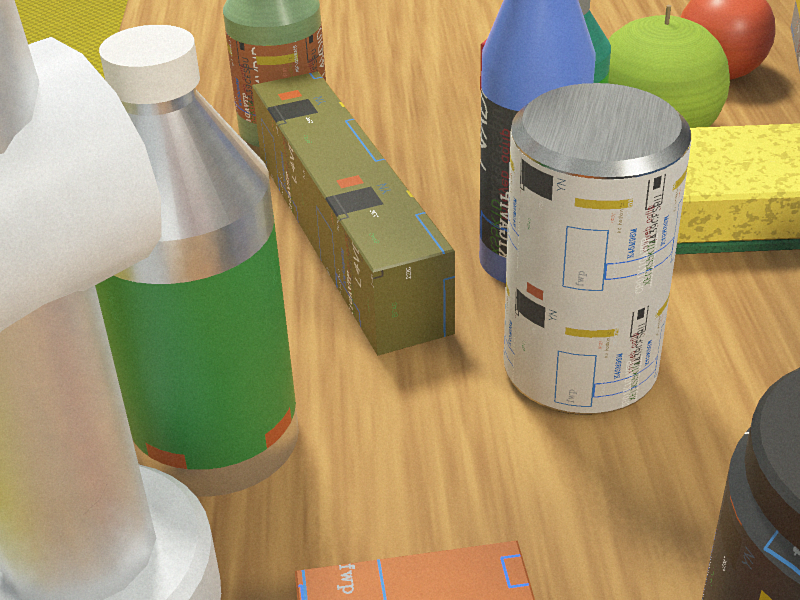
Q1. In this picture, how far from the camera is the surface at <269, 140>? A rough figure will do.
A1. 61 cm

Q2. In this picture, how far from the camera is the surface at <230, 486>? A rough figure will do.
A2. 45 cm

Q3. In this picture, how far from the camera is the ball at <737, 30>? A rough figure will do.
A3. 67 cm

Q4. In this picture, how far from the camera is the can at <591, 244>? A rough figure will do.
A4. 42 cm

